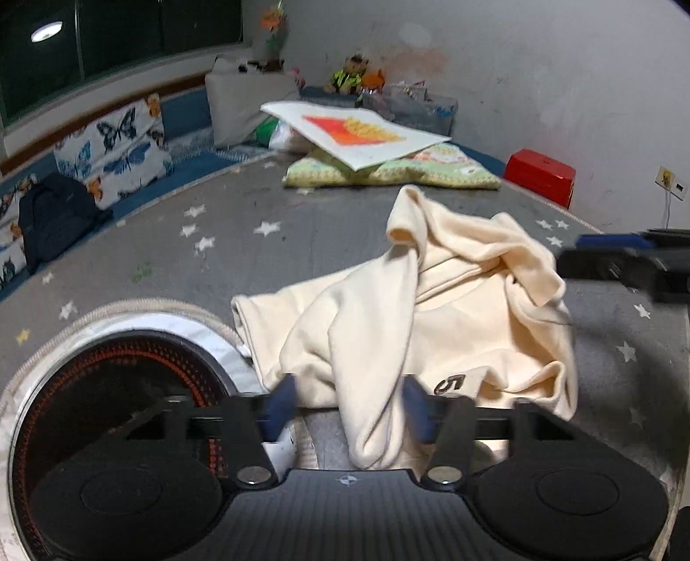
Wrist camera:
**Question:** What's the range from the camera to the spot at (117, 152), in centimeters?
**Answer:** 119.1 centimeters

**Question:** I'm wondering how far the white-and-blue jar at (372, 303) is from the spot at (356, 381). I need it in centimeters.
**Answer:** I don't see a white-and-blue jar.

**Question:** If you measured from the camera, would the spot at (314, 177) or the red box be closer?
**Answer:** the spot at (314, 177)

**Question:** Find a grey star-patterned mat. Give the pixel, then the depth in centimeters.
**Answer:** (242, 257), 30.9 centimeters

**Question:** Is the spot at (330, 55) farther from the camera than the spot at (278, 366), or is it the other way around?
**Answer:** the spot at (330, 55)

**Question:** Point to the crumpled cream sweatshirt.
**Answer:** (436, 318)

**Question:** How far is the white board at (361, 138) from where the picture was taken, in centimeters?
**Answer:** 47.9 centimeters

